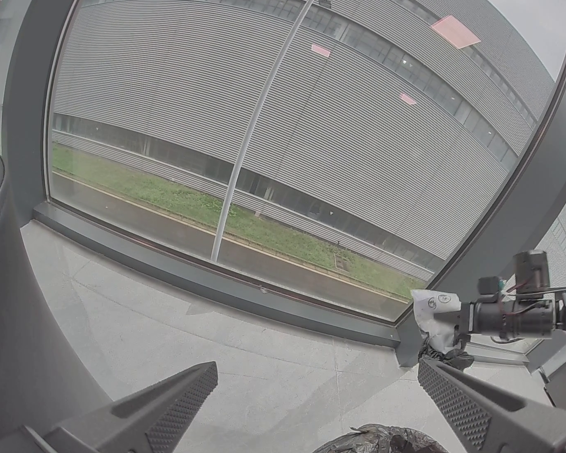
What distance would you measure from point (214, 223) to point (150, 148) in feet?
0.868

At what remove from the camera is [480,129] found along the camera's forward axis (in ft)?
1.305

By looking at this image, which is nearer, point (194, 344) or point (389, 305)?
point (194, 344)

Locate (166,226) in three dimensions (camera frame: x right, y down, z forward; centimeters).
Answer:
(-34.2, -0.8, 60.3)

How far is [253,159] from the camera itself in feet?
1.683

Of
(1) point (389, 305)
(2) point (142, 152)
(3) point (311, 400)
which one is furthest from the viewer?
(1) point (389, 305)

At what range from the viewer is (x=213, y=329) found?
1.666 feet

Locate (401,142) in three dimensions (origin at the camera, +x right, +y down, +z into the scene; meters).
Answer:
(0.275, -0.209, 0.456)

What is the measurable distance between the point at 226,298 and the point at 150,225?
316 millimetres

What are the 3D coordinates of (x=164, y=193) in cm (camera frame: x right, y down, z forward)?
(-32.5, -9.7, 56.3)

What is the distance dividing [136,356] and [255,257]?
1.297ft

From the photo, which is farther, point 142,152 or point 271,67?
point 142,152

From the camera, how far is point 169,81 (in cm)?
44.5

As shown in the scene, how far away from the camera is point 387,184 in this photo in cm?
50.1

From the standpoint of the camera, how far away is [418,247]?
1.835ft

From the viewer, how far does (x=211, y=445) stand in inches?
10.67

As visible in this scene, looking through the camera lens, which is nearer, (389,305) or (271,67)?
(271,67)

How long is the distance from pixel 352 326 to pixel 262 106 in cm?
66.5

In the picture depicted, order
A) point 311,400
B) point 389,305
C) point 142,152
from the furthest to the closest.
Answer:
point 389,305 > point 142,152 > point 311,400

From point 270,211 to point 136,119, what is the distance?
43.2 cm

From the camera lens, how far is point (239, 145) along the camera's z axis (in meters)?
0.503

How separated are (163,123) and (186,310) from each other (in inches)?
18.75

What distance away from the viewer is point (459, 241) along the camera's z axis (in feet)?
1.746
